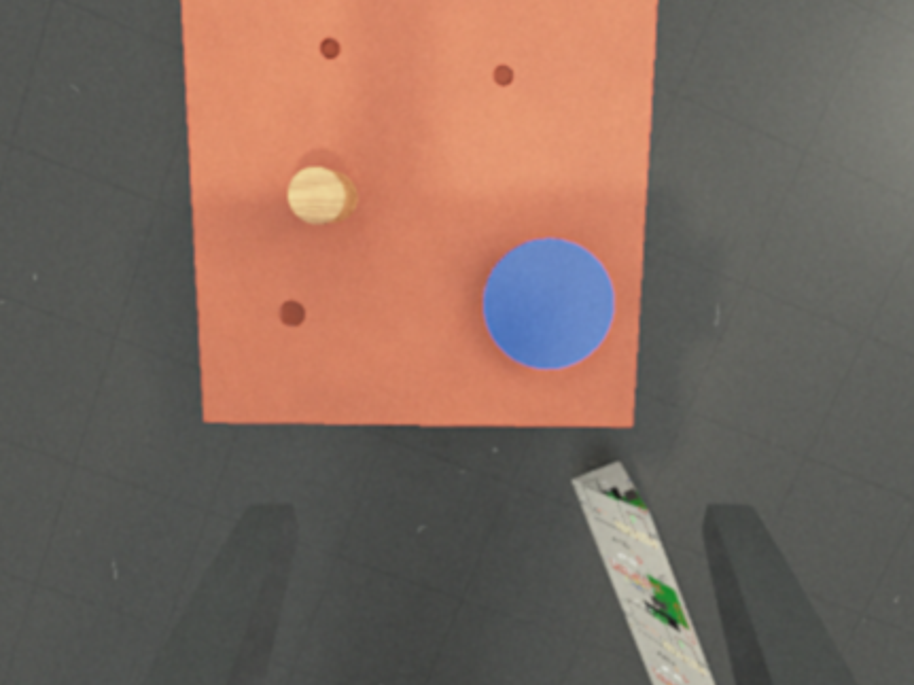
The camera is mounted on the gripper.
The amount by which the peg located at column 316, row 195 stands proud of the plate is 1 inch.
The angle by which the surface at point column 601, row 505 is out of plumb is 22°.
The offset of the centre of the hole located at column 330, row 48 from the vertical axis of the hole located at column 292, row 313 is 4 inches.
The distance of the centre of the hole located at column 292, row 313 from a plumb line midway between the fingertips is 3 inches.
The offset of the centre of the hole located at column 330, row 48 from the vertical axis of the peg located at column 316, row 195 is 2 inches.
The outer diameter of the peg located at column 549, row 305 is 2 inches.
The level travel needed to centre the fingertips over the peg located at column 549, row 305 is 1 inch.
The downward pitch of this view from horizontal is 80°.
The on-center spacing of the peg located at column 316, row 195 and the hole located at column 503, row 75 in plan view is 3 inches.
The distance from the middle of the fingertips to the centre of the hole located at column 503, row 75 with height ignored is 4 inches.
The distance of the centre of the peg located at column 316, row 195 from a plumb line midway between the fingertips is 3 inches.
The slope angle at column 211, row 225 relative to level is 0°.
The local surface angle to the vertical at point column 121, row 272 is 90°.
